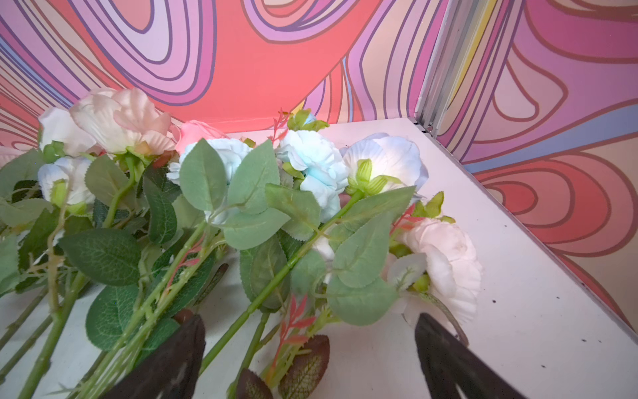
**The white flower at pixel <311, 153>: how do the jaws need to move on all three axes to get there?
a) right 0.6 centimetres, then down 4.1 centimetres, then forward 10.1 centimetres
b) right 0.6 centimetres, then up 4.1 centimetres, then forward 10.1 centimetres**
b

**How far from the tips of my gripper is the green stem at pixel <60, 316>?
a) 34.1 centimetres
b) 18.0 centimetres**
b

